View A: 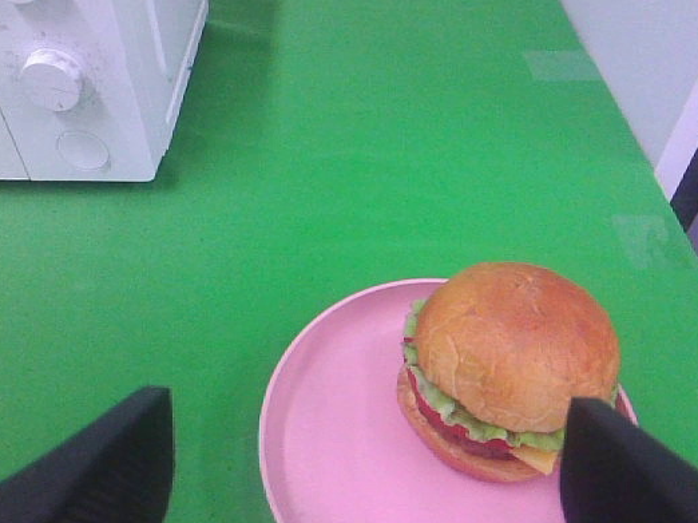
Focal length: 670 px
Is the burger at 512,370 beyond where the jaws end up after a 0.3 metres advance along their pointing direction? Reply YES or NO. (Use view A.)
NO
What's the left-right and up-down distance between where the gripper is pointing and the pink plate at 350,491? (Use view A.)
Centering the claw on the pink plate at 350,491 means moving it 0.010 metres left and 0.171 metres down.
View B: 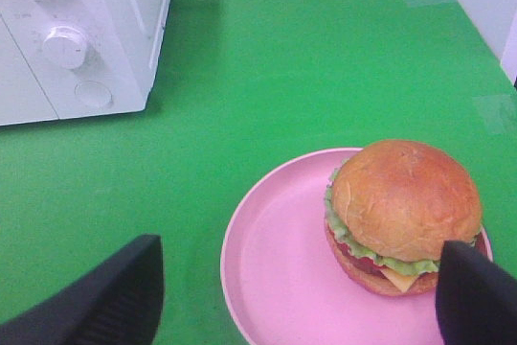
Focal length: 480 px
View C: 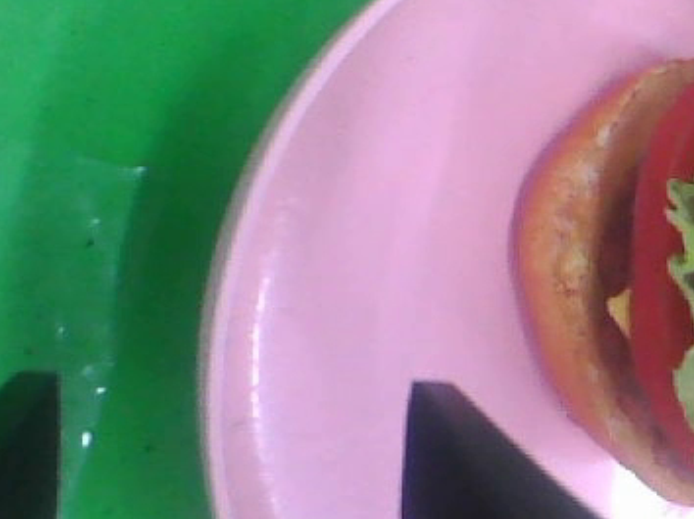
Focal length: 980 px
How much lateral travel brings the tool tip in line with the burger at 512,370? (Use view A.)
With respect to the gripper tips, the lateral displacement of the burger at 512,370 is 0.069 metres right.
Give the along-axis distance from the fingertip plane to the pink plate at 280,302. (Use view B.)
The fingertips would draw even with the pink plate at 280,302 after a forward move of 0.201 metres.
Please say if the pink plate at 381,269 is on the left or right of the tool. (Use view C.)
Measured against the claw, the pink plate at 381,269 lies right.
